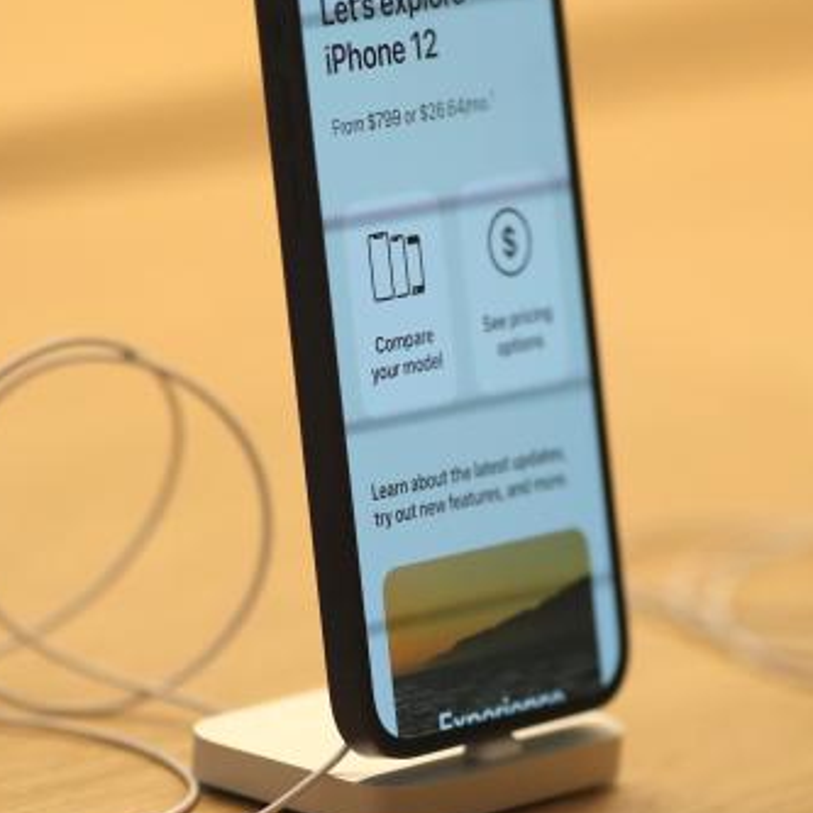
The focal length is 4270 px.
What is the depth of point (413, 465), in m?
0.68
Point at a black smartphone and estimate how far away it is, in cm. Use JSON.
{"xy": [440, 294], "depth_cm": 68.0}
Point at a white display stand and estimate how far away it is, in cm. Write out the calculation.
Location: (399, 782)
Edge pixels: (194, 762), (614, 772)
Apparent span = √((614 - 194)² + (772 - 762)²) = 420 px
Real span ≈ 6.9 cm
Depth = focal length × real span / apparent span = 4270 × 6.9 / 420 = 70.2 cm
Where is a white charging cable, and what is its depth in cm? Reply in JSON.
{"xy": [47, 626], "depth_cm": 78.8}
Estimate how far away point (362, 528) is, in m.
0.67
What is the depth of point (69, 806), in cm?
70.5
